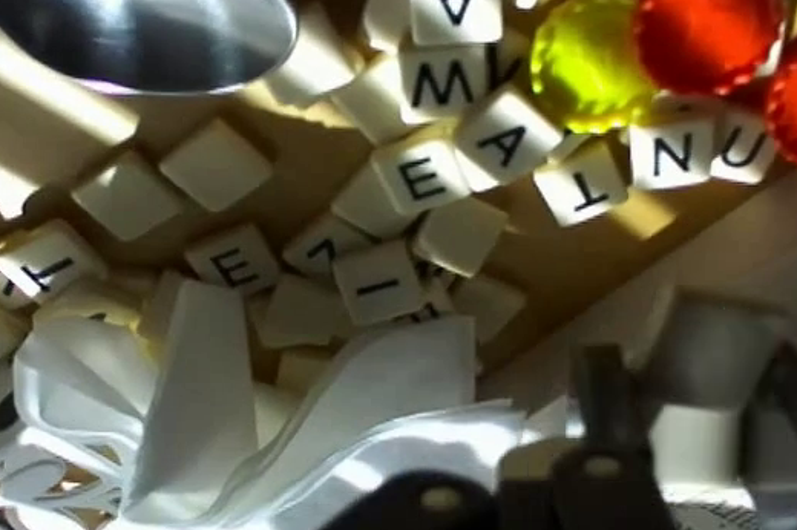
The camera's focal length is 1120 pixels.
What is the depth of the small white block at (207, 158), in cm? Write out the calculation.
True size ≈ 1.9 cm
Edges: (187, 138), (245, 195)
Size in pixels = √((245 - 187)² + (195 - 138)²) = 81 px
Distance from the camera = focal length × true size / size in pixels = 1120 × 1.9 / 81 = 26.3 cm
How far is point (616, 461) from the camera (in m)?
0.13
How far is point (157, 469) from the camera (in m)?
0.26
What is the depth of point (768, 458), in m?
0.15
